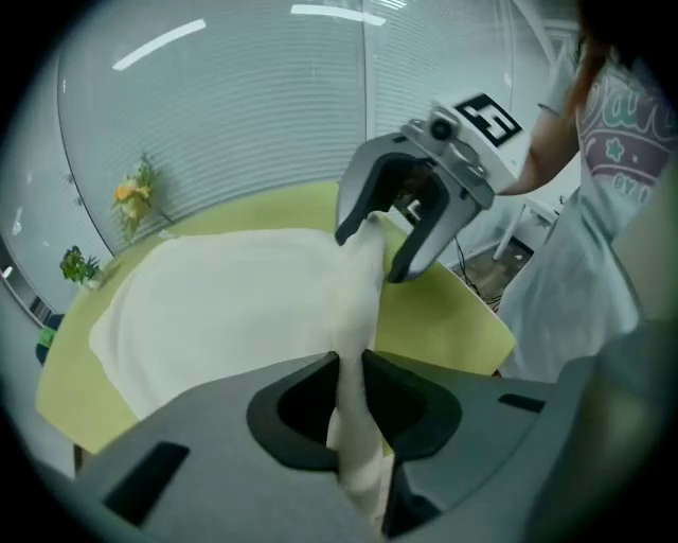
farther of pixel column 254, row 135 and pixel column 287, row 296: Pixel column 254, row 135.
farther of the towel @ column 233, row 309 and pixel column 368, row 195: The towel @ column 233, row 309.
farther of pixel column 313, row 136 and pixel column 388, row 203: Pixel column 313, row 136.
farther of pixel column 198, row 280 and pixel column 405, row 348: Pixel column 198, row 280.
